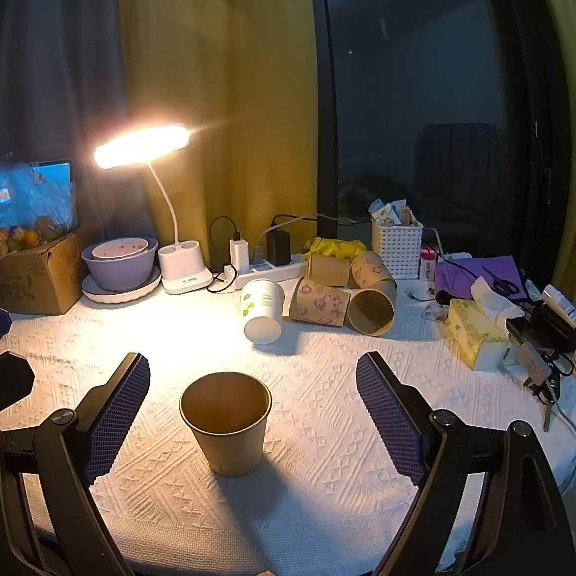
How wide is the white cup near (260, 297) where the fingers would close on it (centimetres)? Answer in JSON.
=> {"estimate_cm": 6}
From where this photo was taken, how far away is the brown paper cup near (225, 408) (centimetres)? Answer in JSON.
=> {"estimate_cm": 25}
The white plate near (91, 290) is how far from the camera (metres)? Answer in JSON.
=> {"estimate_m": 0.55}
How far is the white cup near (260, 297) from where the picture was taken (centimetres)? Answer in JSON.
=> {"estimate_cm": 43}
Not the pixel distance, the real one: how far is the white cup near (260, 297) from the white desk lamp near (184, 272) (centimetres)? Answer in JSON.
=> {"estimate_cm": 25}
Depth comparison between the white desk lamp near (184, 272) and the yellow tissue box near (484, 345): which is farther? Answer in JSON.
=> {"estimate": "white desk lamp"}
